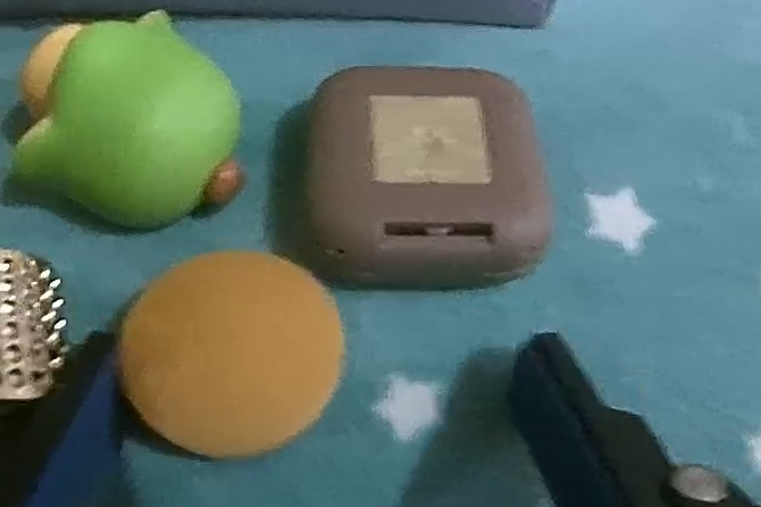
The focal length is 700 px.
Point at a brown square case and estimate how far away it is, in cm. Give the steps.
Position in the image: (424, 184)
Endpoints: (304, 177), (545, 177)
Apparent size = 545 - 304 = 241 px
True size ≈ 4.6 cm
Depth = focal length * true size / apparent size = 700 * 4.6 / 241 = 13.4 cm
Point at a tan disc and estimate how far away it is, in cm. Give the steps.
Position in the image: (228, 343)
Endpoints: (118, 354), (342, 354)
Apparent size = 342 - 118 = 224 px
True size ≈ 3.7 cm
Depth = focal length * true size / apparent size = 700 * 3.7 / 224 = 11.6 cm
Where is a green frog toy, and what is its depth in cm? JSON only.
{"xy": [134, 133], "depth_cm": 12.4}
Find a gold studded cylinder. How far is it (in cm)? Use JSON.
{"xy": [1, 318], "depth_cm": 10.4}
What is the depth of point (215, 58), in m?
0.17
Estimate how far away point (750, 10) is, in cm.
19.1
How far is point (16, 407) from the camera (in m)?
0.10
